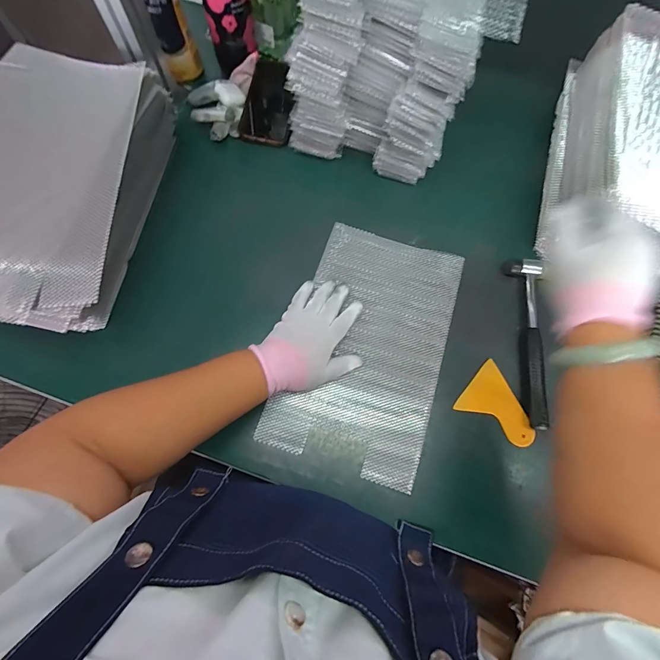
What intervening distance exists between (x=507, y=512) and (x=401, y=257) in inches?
14.03

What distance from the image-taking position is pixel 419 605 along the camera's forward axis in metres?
0.220

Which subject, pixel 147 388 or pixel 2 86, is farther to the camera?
pixel 2 86

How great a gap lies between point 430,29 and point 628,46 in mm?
320

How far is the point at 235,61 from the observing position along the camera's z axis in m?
0.589

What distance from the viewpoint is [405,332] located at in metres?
0.478

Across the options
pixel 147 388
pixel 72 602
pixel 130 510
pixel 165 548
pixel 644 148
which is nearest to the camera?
pixel 72 602

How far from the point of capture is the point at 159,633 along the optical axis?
0.173 metres

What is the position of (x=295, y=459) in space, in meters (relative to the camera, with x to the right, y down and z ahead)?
(-0.042, 0.158, 0.423)

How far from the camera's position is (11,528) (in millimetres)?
177

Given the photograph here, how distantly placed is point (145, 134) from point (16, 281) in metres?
0.249

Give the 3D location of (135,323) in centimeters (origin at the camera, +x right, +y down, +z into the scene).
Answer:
(-27.7, -0.9, 49.1)

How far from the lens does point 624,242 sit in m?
0.298

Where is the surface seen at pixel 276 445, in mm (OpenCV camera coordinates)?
(-66, 142, 425)

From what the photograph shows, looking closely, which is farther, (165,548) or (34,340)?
(34,340)

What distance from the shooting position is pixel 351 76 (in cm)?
43.6

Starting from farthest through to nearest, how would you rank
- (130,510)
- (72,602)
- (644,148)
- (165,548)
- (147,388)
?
(644,148) > (147,388) > (130,510) > (165,548) > (72,602)

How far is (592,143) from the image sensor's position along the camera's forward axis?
0.456 meters

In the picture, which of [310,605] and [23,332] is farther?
[23,332]

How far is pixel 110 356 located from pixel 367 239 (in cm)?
40.2

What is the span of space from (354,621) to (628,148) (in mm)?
551

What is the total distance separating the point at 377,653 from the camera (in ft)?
0.608

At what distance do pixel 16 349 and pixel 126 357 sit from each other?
4.75 inches
